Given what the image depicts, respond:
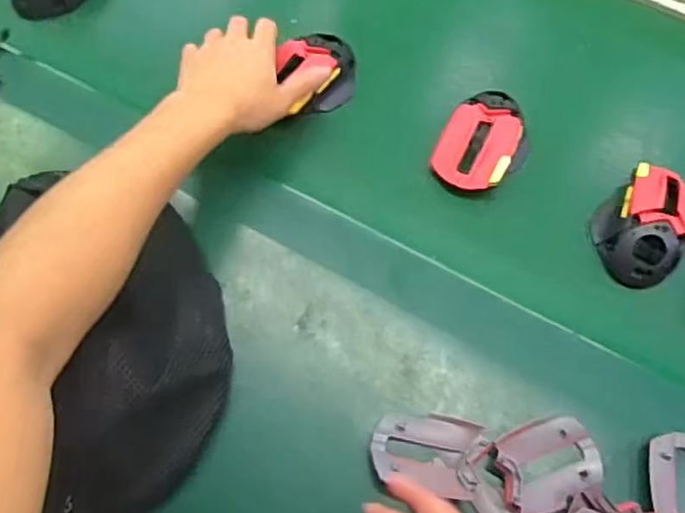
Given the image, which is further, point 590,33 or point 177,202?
point 590,33

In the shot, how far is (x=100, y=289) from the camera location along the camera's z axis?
0.38 meters

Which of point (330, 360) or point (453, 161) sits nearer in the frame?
point (330, 360)

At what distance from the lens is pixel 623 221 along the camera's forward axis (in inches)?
22.36

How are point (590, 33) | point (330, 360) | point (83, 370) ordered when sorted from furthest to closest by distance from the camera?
point (590, 33) > point (330, 360) > point (83, 370)

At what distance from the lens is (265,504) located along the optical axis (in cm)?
46.2

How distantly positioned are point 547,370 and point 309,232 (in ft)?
0.75

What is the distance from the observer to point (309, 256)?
540 mm

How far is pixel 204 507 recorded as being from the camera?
45.8cm

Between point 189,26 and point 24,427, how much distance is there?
19.94 inches

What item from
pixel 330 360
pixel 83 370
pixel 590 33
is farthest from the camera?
pixel 590 33

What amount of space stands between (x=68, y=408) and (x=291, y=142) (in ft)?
0.97

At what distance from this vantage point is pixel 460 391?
50.5 cm

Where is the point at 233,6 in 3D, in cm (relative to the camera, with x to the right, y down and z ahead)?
(-11.3, -26.0, 69.5)

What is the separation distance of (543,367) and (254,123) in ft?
1.02

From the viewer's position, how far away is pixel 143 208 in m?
0.42

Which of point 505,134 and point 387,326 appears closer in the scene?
point 387,326

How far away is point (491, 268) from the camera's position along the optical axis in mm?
577

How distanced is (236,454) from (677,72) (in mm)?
577

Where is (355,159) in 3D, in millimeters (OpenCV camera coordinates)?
(11, -85, 591)

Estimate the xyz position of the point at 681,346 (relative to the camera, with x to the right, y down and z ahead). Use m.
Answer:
(0.283, 0.076, 0.571)

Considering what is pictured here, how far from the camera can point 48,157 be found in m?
0.56

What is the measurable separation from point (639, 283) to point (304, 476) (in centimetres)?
31.2
